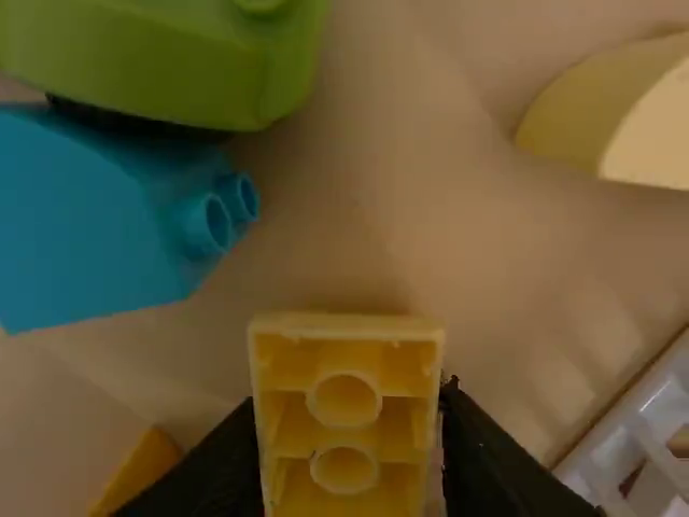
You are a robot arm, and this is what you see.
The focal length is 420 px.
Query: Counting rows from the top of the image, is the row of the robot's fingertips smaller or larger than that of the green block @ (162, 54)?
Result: Larger.
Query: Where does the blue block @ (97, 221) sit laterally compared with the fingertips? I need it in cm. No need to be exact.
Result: Left: 3 cm.
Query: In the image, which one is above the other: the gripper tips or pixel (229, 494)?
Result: The gripper tips.
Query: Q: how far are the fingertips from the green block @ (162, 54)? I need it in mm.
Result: Around 78 mm.
